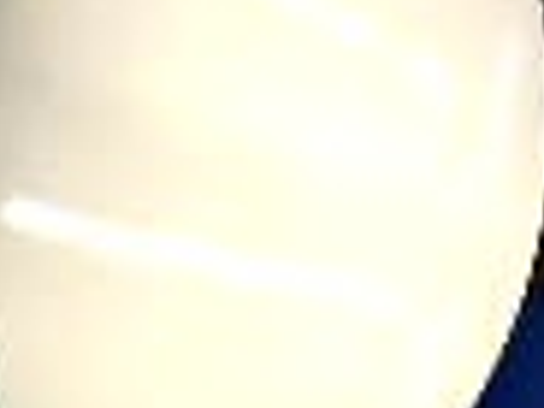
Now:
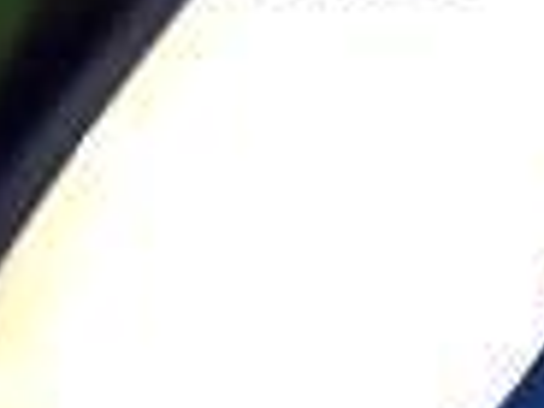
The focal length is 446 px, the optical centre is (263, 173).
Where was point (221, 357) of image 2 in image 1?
[113, 402]
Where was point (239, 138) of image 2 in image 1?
[80, 176]
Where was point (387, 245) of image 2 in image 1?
[277, 263]
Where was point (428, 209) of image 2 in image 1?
[318, 219]
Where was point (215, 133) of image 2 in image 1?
[54, 174]
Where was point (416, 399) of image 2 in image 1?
out of view
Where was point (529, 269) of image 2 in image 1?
[464, 263]
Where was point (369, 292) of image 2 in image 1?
[269, 315]
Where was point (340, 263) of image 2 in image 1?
[224, 289]
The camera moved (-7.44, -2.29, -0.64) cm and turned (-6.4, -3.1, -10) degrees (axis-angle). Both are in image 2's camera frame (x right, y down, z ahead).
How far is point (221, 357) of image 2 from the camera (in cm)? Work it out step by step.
Match in image 1: (113, 402)
Lens distortion: too large to triangulate
Estimated depth ≈ 28.1 cm
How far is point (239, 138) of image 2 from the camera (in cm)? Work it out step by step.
Match in image 1: (80, 176)
Lens distortion: too large to triangulate
Estimated depth ≈ 25.5 cm
